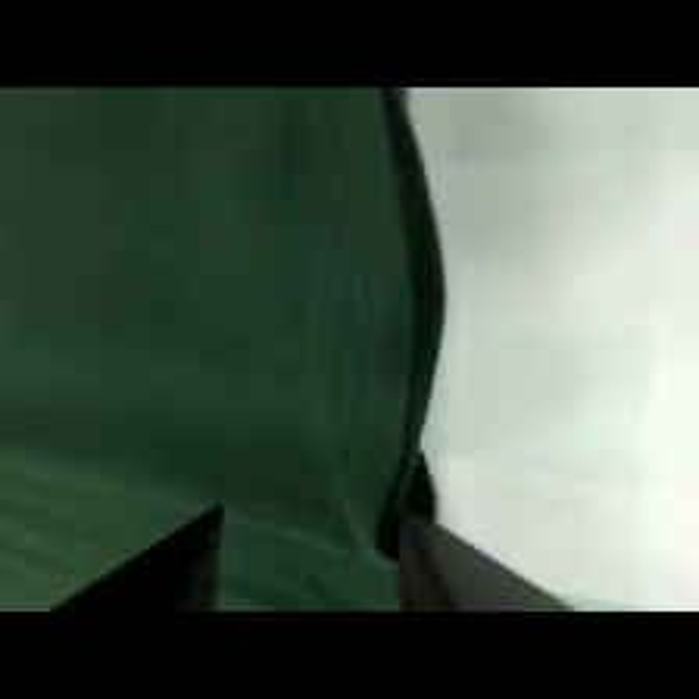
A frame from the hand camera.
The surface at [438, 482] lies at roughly two hundred thirteen millimetres from the camera.
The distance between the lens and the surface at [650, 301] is one hundred fifty-eight millimetres.
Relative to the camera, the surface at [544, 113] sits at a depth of one hundred forty-nine millimetres.
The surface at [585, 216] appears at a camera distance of one hundred fifty-five millimetres.
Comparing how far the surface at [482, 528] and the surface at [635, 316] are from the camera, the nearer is the surface at [635, 316].
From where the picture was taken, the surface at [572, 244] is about one hundred fifty-nine millimetres away.
